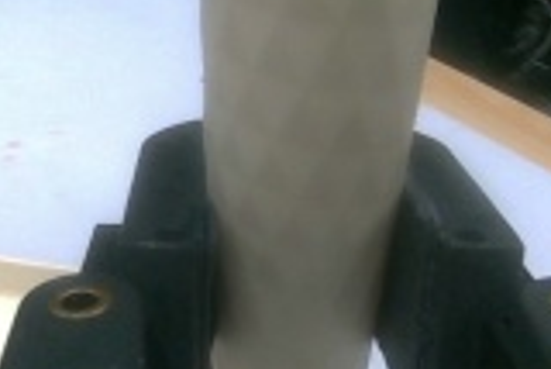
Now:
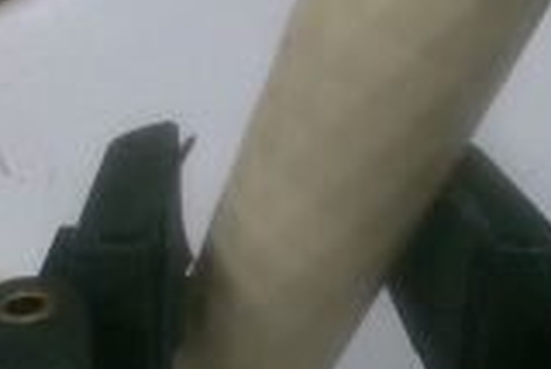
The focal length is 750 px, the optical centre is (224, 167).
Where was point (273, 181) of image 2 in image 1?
moved
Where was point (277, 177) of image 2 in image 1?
moved
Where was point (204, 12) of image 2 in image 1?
hidden
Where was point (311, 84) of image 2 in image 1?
moved
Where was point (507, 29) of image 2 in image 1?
moved
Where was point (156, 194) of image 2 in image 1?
on the gripper
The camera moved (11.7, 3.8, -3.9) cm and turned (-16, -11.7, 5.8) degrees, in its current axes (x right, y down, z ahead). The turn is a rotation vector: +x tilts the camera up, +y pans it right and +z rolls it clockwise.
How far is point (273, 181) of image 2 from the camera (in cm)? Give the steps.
Match in image 1: it moved, so can't triangulate
Estimated depth ~ 8.3 cm
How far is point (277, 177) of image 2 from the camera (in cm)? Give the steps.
Match in image 1: it moved, so can't triangulate
Estimated depth ~ 8.3 cm
